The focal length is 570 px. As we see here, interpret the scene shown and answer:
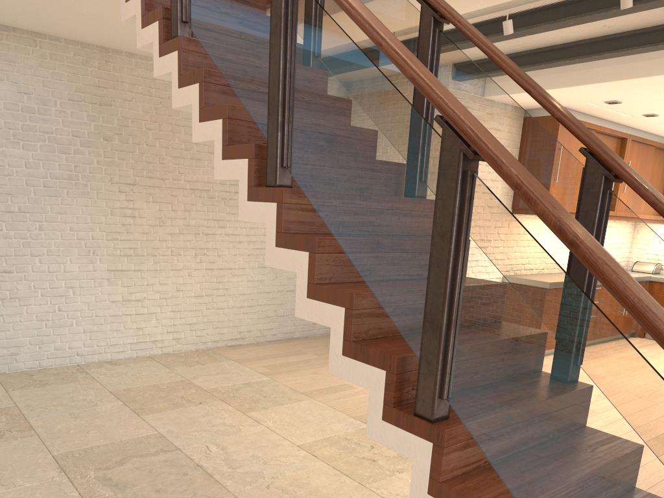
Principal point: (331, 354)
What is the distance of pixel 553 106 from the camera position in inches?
93.7

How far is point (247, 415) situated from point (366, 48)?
8.76ft

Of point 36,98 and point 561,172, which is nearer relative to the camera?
point 561,172

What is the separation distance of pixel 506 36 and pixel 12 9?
360 centimetres

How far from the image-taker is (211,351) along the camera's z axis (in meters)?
6.25

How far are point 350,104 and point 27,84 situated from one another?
389 cm

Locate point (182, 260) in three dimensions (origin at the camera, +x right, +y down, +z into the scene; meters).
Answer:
(-1.56, -0.98, 5.90)

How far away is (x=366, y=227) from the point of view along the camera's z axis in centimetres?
212

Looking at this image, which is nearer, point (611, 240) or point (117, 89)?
point (611, 240)

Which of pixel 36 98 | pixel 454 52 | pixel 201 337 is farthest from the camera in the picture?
pixel 201 337

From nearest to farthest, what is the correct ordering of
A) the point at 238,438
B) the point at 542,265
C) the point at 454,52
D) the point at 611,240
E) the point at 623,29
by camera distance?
1. the point at 542,265
2. the point at 611,240
3. the point at 454,52
4. the point at 238,438
5. the point at 623,29

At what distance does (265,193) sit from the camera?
2.53 meters

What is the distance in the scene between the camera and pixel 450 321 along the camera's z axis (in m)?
1.84

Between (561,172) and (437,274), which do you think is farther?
(561,172)

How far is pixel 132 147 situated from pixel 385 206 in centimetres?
415

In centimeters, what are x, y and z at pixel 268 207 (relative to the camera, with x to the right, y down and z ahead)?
(-28, -65, 252)

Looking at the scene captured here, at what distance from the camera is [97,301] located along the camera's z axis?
5.45 meters

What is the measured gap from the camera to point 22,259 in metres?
4.97

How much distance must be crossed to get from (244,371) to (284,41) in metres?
3.59

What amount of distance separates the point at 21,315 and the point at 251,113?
3.51 metres

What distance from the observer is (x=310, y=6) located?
2.22 m

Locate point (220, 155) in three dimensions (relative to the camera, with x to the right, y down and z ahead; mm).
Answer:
(-550, -982, 2798)

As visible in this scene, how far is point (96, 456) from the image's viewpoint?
141 inches
